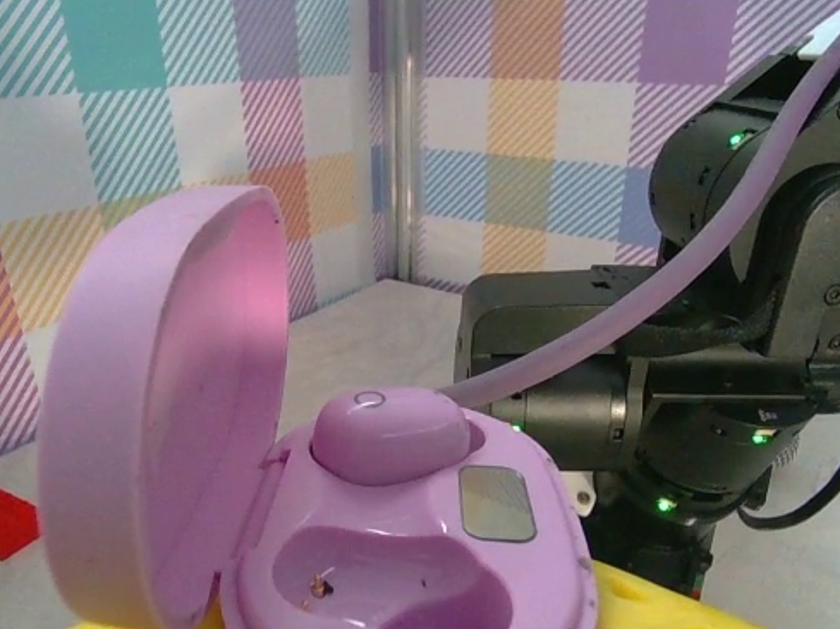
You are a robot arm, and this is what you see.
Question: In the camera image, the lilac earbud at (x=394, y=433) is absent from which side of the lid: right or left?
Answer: left

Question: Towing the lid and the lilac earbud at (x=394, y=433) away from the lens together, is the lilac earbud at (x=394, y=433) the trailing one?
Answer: no

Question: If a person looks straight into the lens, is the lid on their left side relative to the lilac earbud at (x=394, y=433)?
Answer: no

